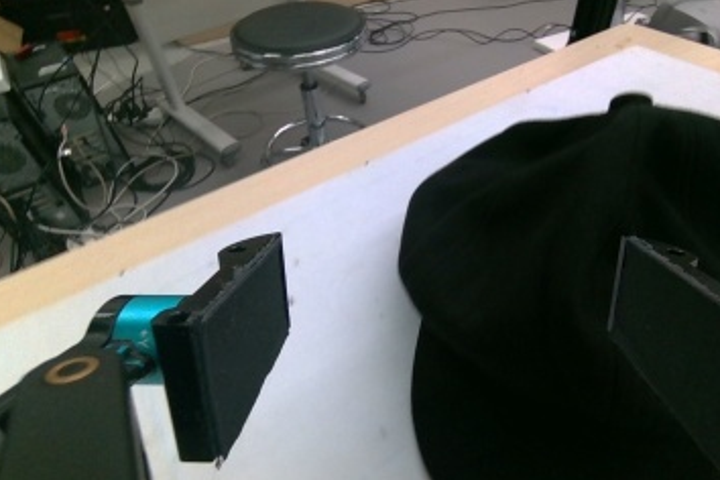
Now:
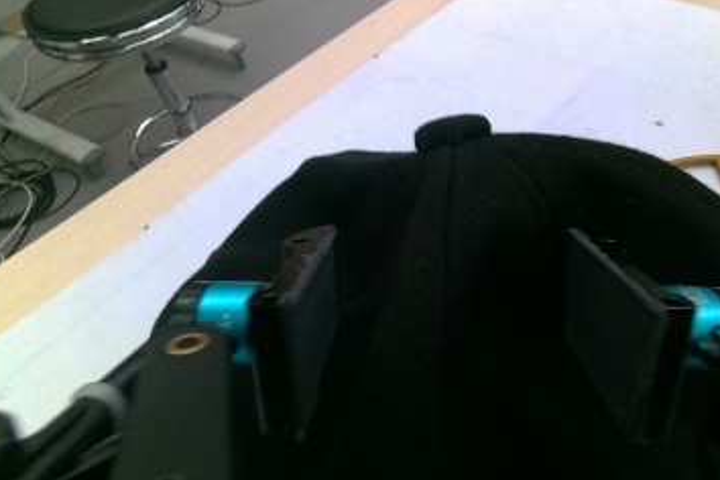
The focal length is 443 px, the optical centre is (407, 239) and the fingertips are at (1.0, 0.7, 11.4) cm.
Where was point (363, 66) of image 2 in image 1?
[518, 96]
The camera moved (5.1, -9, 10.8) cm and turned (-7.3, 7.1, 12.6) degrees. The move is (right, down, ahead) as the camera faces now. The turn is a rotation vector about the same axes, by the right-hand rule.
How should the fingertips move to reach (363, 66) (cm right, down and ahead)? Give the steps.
In image 1: (518, 96)
Lens distortion: small
Corrected for the turn = (518, 96) rotated by (7.3, -7.1, -12.6) degrees = (425, 19)
Disparity in x = 425 − 363 = 62 px
Pixels from centre = 425 − 407 = 18 px
Depth = (focal length × move right − pixels from centre × move ahead) / disparity = (443 × 5.1 − 18 × 10.8) / 62 = (2259.3 − 194.4) / 62 = 2064.9 / 62 = 33.3 cm
Right of the camera ≈ -3.3 cm
Down from the camera ≈ -13.2 cm
From the fingertips = (right, down, depth) − fingertips = (-3.3, -13.2, 33.3) − (1.0, 0.7, 11.4) = (-4.3, -13.9, 21.9) cm
Would the fingertips close on that exact spot? no
